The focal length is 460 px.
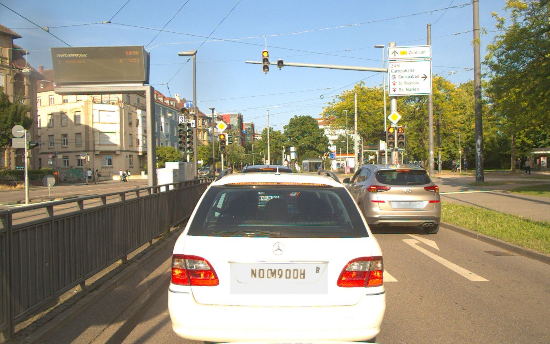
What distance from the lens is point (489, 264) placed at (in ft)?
25.1

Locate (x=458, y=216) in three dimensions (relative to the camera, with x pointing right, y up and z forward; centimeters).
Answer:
(515, -129, 1332)

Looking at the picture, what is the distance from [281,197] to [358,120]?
67.4 meters

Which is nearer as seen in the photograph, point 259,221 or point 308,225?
point 308,225

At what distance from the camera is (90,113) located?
73.3 metres

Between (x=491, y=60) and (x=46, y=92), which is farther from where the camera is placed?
(x=46, y=92)

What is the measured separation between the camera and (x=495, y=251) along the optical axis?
29.3 feet

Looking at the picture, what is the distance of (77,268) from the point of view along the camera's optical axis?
4.76 metres

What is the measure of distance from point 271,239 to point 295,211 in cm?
26

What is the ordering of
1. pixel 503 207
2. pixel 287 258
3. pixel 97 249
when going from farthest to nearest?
pixel 503 207 > pixel 97 249 > pixel 287 258

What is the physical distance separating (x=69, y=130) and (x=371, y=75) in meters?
67.5

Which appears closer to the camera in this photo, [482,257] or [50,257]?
[50,257]

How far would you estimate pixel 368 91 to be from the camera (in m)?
69.1

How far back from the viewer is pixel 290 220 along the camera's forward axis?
348 cm

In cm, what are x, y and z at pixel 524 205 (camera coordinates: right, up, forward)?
(791, -112, 1493)

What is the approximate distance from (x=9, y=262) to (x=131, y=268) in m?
2.63

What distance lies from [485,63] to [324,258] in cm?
2530

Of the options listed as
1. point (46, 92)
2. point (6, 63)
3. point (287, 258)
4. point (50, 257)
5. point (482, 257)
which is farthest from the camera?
point (46, 92)

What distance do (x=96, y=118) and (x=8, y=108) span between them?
1246 inches

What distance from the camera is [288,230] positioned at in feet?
10.8

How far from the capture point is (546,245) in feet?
27.8

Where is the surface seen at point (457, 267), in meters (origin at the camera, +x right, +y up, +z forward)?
(2.84, -1.50, 7.39)

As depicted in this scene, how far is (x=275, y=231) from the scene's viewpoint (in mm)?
3311
